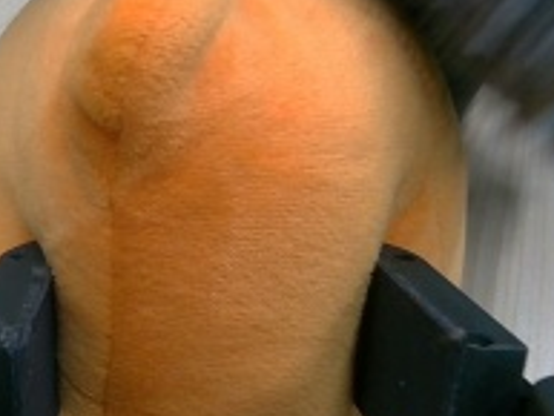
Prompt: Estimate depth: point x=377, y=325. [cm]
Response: 9.0 cm

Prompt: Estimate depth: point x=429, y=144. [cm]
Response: 10.8 cm

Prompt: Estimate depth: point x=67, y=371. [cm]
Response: 8.2 cm

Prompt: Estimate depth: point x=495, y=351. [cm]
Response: 7.3 cm

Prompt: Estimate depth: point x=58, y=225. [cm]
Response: 7.9 cm

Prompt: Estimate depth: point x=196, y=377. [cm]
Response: 7.9 cm

